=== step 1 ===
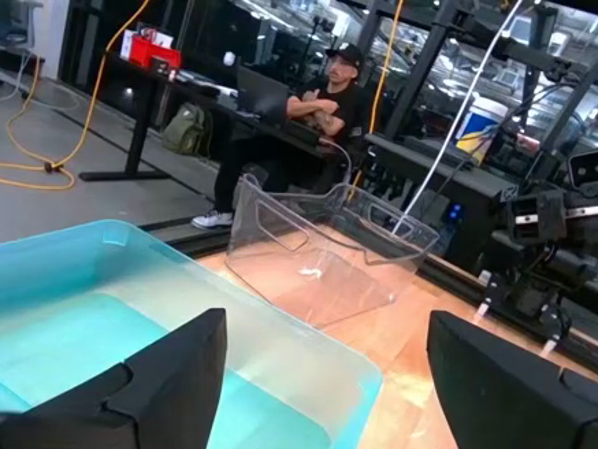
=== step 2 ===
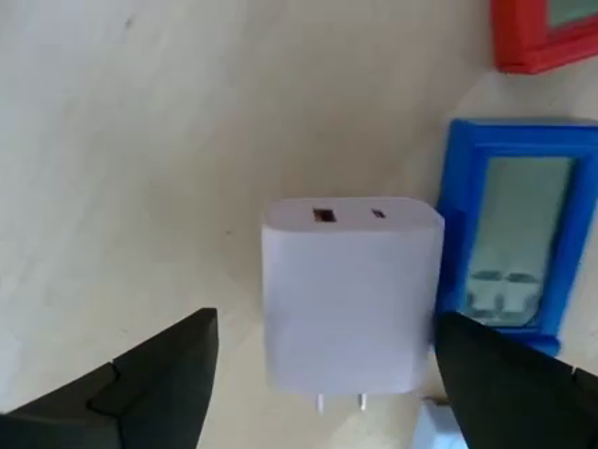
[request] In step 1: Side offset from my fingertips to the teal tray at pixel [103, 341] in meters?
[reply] Measured left/right from the fingertips, the teal tray at pixel [103, 341] sits 0.150 metres to the left.
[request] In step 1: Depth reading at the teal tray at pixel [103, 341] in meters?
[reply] The scene depth at the teal tray at pixel [103, 341] is 0.339 metres.
